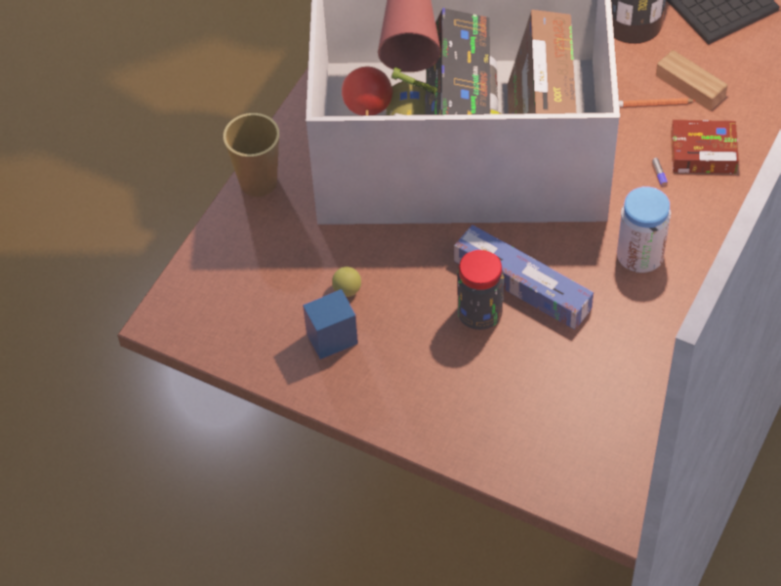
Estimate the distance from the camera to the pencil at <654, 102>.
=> 8.5 ft.
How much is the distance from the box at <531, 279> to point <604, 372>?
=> 0.5 ft.
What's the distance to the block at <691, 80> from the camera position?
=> 8.5 ft.
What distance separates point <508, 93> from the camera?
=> 8.5 ft.
